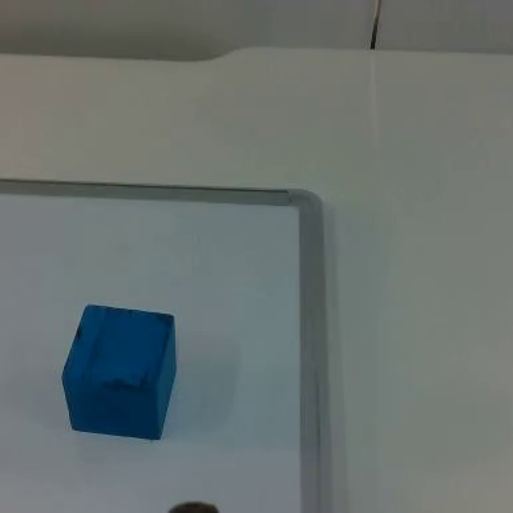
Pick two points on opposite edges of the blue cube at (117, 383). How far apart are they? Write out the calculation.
True size: about 7.0 cm
Edges: (111, 435), (127, 308)
Size in the image = sqrt((127 - 111)^2 + (435 - 308)^2) = 128 px
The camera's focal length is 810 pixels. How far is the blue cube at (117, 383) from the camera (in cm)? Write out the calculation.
Depth = focal length * true size / size in the image = 810 * 7.0 / 128 = 44.3 cm
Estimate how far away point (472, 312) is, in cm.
52.1
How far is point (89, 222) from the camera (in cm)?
56.4
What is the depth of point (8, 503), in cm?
41.9
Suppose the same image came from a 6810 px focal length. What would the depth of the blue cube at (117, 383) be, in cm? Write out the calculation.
Depth = focal length * true size / size in the image = 6810 * 7.0 / 128 = 372.4 cm
